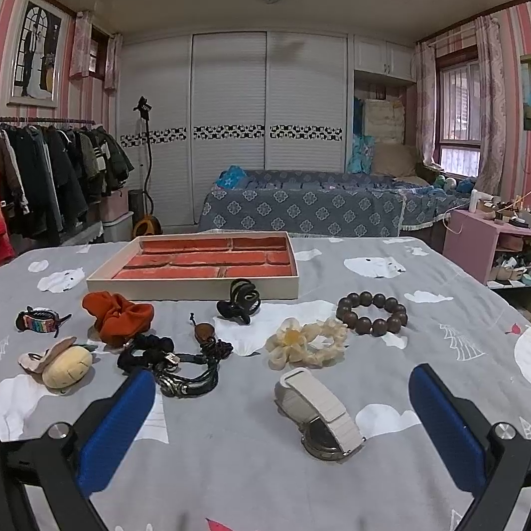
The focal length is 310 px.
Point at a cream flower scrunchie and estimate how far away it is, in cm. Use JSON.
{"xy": [305, 341], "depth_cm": 28.8}
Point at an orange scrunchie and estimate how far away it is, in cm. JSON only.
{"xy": [118, 317], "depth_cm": 32.4}
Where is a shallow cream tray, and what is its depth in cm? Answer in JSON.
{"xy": [200, 287], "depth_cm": 41.5}
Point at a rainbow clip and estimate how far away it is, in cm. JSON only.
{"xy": [39, 322], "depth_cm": 32.0}
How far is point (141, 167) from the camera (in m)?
3.35
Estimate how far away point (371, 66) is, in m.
3.10
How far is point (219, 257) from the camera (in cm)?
58.6
